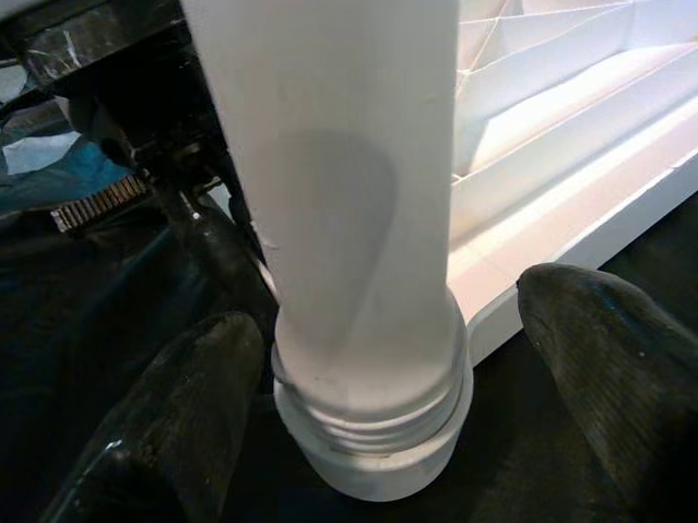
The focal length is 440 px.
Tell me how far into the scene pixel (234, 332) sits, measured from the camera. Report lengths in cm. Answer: It's 9.0 cm away.
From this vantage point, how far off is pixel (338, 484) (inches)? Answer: It's 4.0 in away.
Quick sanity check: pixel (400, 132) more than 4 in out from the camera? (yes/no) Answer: No.
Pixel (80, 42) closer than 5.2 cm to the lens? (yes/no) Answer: No.
